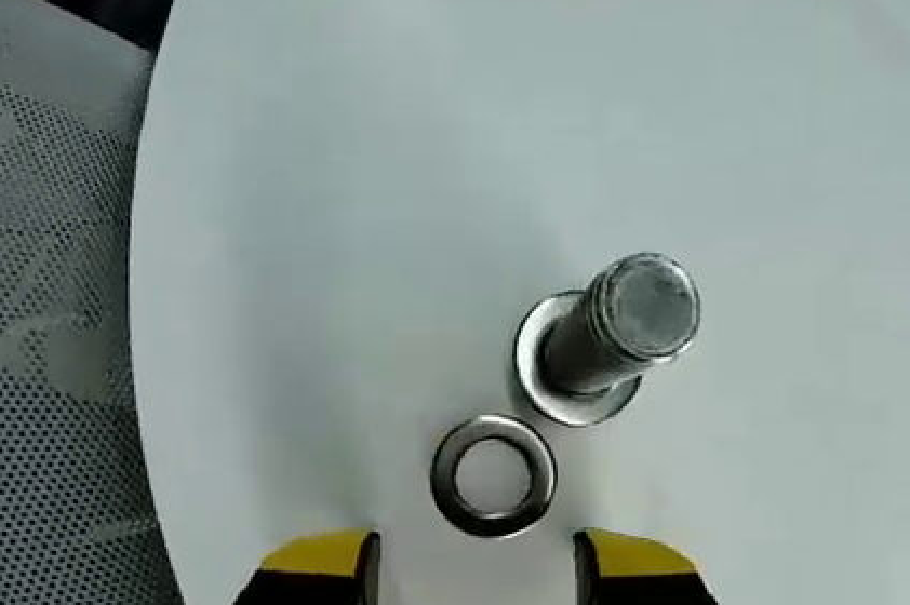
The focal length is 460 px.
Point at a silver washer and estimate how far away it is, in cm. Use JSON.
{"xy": [485, 428], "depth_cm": 12.0}
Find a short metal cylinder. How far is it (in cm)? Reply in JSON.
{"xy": [634, 320], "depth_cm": 6.9}
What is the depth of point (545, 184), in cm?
13.9
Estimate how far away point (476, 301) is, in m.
0.13
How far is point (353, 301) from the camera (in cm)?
13.2
